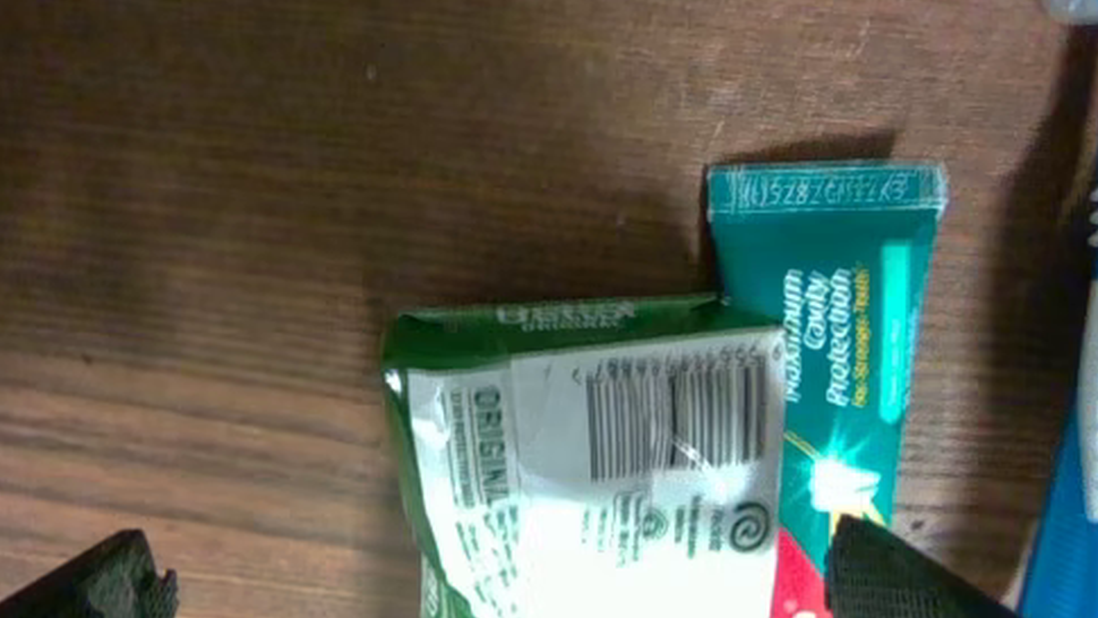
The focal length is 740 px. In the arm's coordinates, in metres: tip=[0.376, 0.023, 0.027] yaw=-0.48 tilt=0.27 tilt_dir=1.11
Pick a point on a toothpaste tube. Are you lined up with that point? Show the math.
Toothpaste tube: pixel (825, 227)
Spot straight below the gripper: (463, 557)
Error right in the image ≈ 0.057 m
Error up in the image ≈ 0.043 m
Image right, in the arm's axes = (cos(yaw), sin(yaw)) = (cos(-0.48), sin(-0.48)) = (0.887, -0.462)
Image up, in the arm's axes = (-sin(yaw), cos(yaw)) = (0.462, 0.887)
Move = error right · image right + error up · image up = 0.057 · (0.887, -0.462) + 0.043 · (0.462, 0.887) = (0.070, 0.012) m
Goal = tip + move = (0.376, 0.023) + (0.070, 0.012) = (0.446, 0.035) m
Distance to move = √(0.070² + 0.012²) = 0.071 m
Lined up (within 0.02 m)? 0.071 ≥ 0.02, so no
